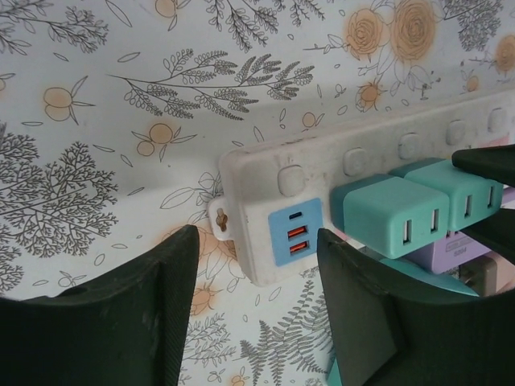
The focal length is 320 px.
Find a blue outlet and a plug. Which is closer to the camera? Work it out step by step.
Blue outlet: pixel (295, 224), depth ≈ 17.7 cm
Plug: pixel (394, 215), depth ≈ 14.1 cm
Comparison: 14.1 < 17.7
Closer to the camera: plug
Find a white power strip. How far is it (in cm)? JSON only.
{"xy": [272, 176], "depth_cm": 16.3}
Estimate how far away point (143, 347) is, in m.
0.080
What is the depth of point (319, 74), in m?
0.192
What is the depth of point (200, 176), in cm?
17.9
